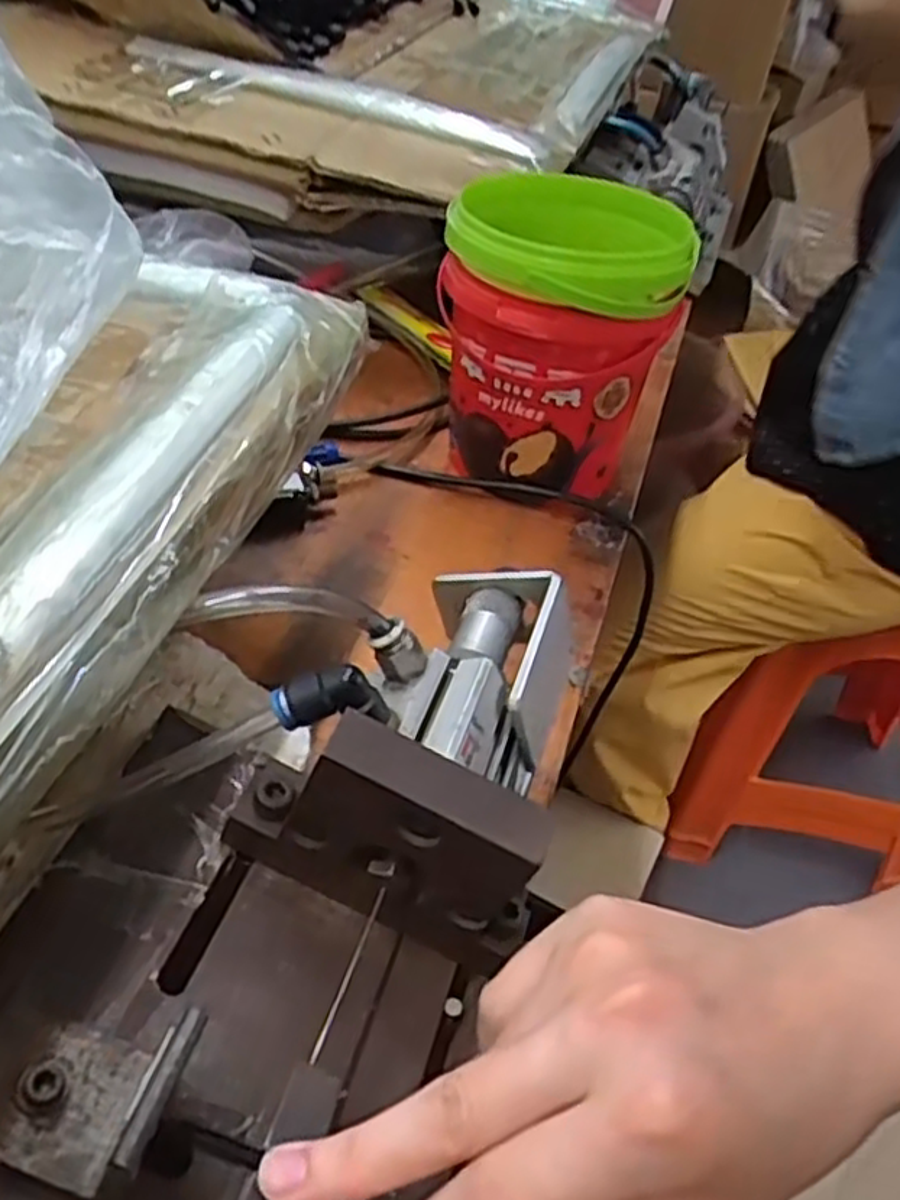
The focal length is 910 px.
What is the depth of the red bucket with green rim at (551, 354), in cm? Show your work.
Opposite edges: (569, 174), (569, 494)
Actual span ≈ 19.0 cm
Span in pixels = 494 − 174 = 320 px
Distance from the camera = focal length × actual span / span in pixels = 910 × 19.0 / 320 = 54.0 cm
